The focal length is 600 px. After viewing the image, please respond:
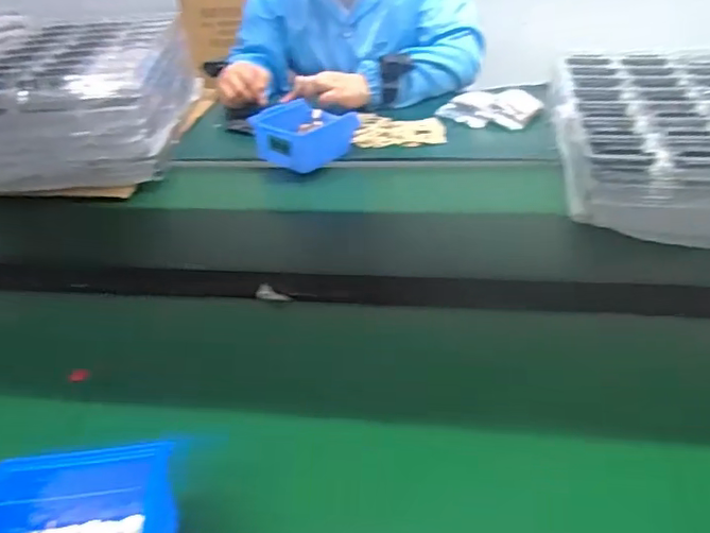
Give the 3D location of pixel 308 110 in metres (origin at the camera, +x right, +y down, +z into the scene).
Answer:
(-0.076, -0.252, 0.979)

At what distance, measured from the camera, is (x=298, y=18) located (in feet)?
4.191

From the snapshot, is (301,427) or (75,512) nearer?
(75,512)

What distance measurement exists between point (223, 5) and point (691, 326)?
1.843 metres

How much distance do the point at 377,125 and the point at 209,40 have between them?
4.240 feet

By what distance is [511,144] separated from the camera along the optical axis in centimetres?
96.4

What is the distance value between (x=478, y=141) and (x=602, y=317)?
37.0 centimetres

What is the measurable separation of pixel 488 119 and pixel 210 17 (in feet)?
4.570

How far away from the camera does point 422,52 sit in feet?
3.589

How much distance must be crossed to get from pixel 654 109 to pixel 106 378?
2.817 ft

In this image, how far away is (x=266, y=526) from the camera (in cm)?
48.8

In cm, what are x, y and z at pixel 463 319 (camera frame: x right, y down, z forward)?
(14.3, 7.0, 80.6)

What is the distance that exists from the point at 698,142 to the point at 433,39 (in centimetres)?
58.5

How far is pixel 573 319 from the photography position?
2.482ft

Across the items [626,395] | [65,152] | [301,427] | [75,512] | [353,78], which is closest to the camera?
[75,512]

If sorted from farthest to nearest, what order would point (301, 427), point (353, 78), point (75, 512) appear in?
point (353, 78) > point (301, 427) > point (75, 512)

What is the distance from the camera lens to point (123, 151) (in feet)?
2.935

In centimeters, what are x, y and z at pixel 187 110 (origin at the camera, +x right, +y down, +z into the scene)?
(-31.8, -29.4, 113.7)

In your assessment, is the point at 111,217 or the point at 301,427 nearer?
the point at 301,427

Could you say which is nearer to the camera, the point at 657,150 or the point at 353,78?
the point at 657,150

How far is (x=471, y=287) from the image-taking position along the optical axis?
0.791 m

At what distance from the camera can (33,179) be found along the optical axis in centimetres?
89.8

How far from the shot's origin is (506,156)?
0.949m
